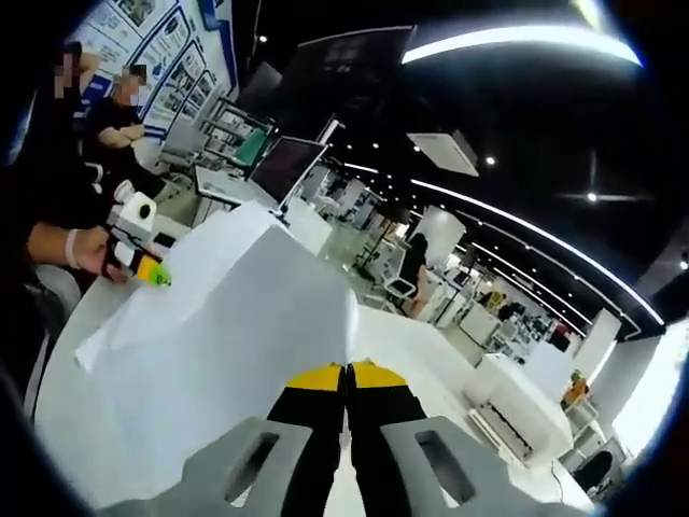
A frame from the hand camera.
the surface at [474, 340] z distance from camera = 4.58 m
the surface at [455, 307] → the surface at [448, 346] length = 3.48 m
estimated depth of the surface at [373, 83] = 0.48 m
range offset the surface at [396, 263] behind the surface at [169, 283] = 2.93 m
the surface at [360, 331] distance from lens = 0.60 m
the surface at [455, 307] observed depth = 3.91 m
